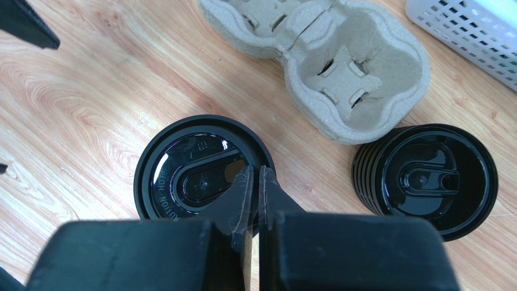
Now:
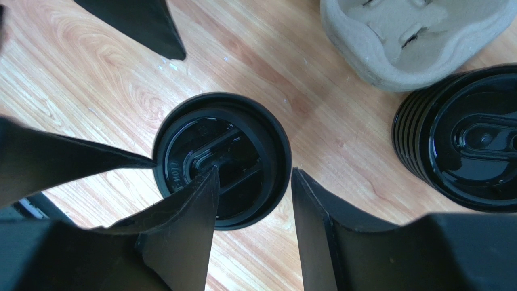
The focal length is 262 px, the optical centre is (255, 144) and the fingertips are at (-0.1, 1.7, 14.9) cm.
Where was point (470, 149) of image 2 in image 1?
[412, 189]
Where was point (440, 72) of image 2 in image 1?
[383, 130]
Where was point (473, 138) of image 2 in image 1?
[413, 180]
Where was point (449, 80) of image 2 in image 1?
[392, 134]
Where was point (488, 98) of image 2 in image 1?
[420, 148]
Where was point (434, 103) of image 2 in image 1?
[382, 154]
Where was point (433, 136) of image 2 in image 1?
[385, 180]
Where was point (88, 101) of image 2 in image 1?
[61, 161]
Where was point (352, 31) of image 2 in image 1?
[312, 99]
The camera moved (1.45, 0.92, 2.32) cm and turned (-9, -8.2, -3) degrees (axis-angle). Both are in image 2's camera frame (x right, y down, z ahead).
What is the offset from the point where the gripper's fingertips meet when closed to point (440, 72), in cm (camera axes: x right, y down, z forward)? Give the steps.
Match in image 1: (383, 130)
Lens distortion: small
With the camera's turn undone = (383, 130) rotated by (9, 8.2, 3) degrees = (438, 93)
Shift in y = 93 - 72 = 21 px
Pixels from centre = 93 - 144 = -51 px
Depth = (focal length * move down - pixels from centre * move ahead) / shift = (262 * 0.92 - (-51) * 2.32) / 21 = (241.04 - (-118.32)) / 21 = 359.36 / 21 = 17.1 cm
Right of the camera ~ 12.3 cm
Down from the camera ~ -4.8 cm
From the fingertips = (right, down, depth) - fingertips = (12.3, -4.8, 17.1) - (-0.1, 1.7, 14.9) = (12.4, -6.5, 2.2) cm
If I closed now, would that point be between the fingertips? no
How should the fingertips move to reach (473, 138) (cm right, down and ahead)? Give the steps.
Match in image 1: (413, 180)
Lens distortion: small, but there's too little parallax to triangulate reliably
Depth ~ 17.0 cm
Right of the camera ~ 14.4 cm
Down from the camera ~ -0.4 cm
From the fingertips = (right, down, depth) - fingertips = (14.4, -0.4, 17.0) - (-0.1, 1.7, 14.9) = (14.5, -2.1, 2.1) cm
If I closed now, would that point be between the fingertips? no
